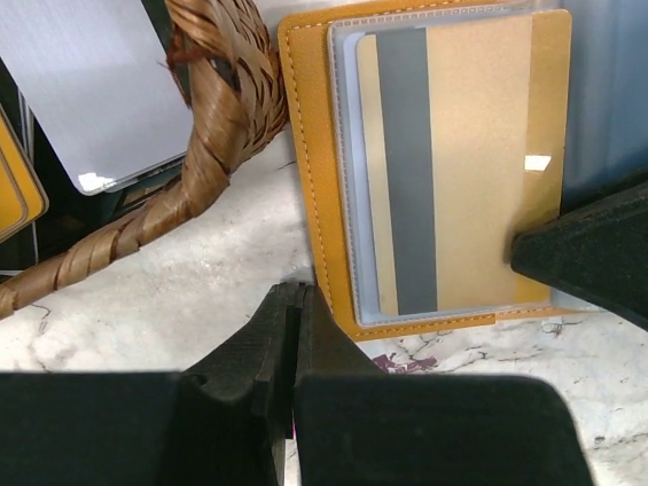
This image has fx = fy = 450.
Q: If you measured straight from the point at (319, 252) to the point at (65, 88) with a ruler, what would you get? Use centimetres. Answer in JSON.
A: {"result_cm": 8.0}
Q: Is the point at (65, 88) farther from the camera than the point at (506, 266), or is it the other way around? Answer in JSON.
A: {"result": "point at (506, 266)"}
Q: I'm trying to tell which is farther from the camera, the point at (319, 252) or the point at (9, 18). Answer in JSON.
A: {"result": "point at (319, 252)"}
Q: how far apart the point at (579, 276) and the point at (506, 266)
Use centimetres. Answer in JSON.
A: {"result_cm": 2.2}
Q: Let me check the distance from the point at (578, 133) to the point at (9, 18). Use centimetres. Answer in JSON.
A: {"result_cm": 13.8}
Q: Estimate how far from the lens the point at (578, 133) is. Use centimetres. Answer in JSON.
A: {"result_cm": 12.2}
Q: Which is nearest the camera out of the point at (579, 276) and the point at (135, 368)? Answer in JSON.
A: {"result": "point at (579, 276)"}
